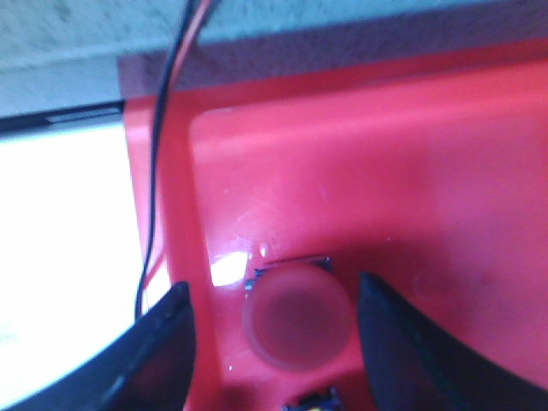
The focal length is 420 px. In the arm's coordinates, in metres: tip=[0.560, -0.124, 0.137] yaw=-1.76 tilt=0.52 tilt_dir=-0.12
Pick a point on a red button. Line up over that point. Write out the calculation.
Red button: pixel (295, 312)
Where the gripper would land: (284, 302)
Offset right in the image: about 0.004 m
Offset up in the image: about -0.003 m
Image right, in the arm's axes = (cos(yaw), sin(yaw)) = (cos(-1.76), sin(-1.76)) = (-0.188, -0.982)
Image up, in the arm's axes = (-sin(yaw), cos(yaw)) = (0.982, -0.188)
Move = offset right * image right + offset up * image up = 0.004 * (-0.188, -0.982) + (-0.003) * (0.982, -0.188) = (-0.004, -0.003) m
Goal = tip + move = (0.560, -0.124) + (-0.004, -0.003) = (0.556, -0.127) m
Length of the move = sqrt((-0.004)^2 + (-0.003)^2) = 0.005 m
Lined up before moving (within 0.02 m)? 0.005 < 0.02, so yes
